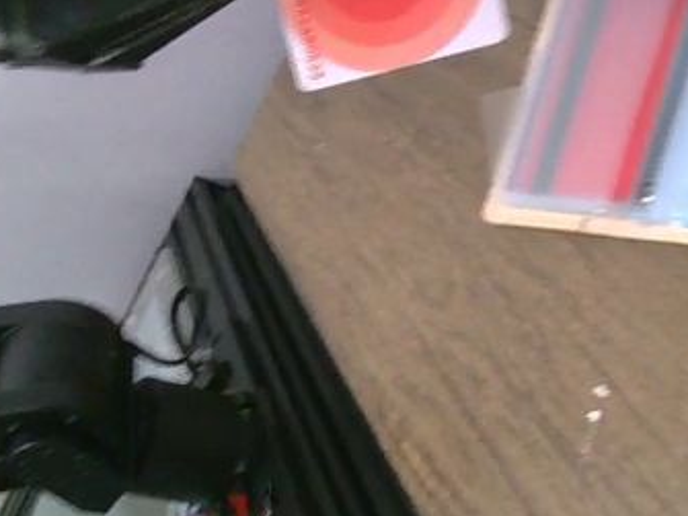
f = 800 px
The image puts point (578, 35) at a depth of 0.31 m.
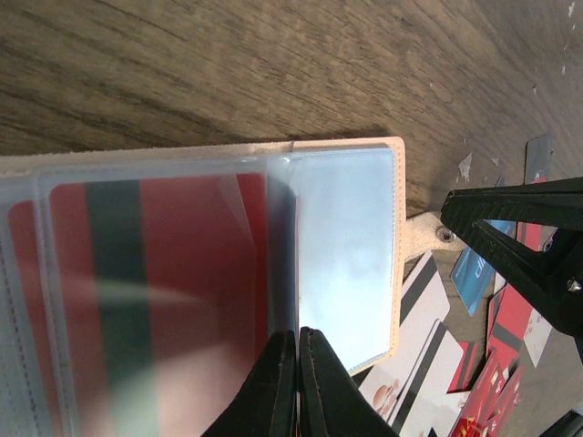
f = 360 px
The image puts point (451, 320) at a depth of 0.23 m.
